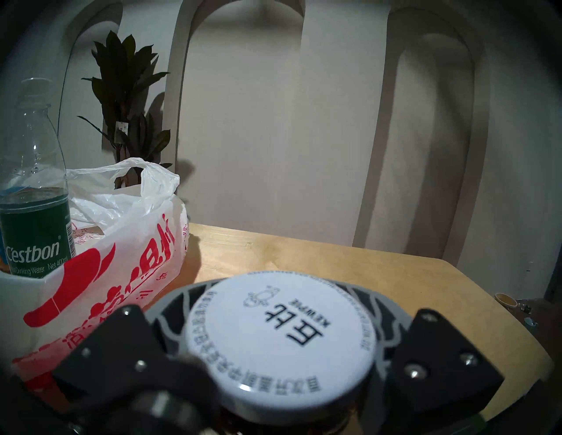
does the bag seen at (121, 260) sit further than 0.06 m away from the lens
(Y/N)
Y
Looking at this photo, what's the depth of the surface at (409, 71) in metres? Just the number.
1.26
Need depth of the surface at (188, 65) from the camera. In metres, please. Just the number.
1.35
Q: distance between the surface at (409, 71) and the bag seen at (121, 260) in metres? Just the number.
1.82
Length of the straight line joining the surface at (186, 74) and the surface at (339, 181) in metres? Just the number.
1.28
